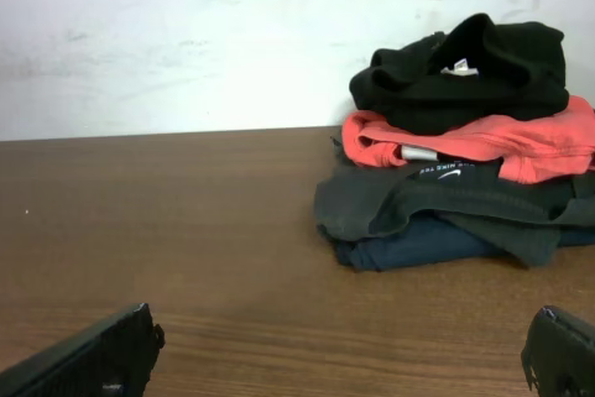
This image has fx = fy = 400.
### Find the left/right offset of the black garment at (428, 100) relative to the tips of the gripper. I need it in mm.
right by 72 millimetres

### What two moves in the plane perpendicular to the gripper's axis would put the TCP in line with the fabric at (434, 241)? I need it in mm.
right by 76 millimetres, down by 115 millimetres

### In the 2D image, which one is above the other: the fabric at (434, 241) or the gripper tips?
the fabric at (434, 241)

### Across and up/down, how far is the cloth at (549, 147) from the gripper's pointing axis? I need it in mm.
right by 161 millimetres, down by 37 millimetres

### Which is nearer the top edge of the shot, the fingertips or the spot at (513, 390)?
the fingertips

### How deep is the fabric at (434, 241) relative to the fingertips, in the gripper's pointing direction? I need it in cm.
21.0 centimetres

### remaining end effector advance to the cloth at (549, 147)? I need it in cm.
22.3 centimetres

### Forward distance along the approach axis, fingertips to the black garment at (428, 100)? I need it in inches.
10.4 inches

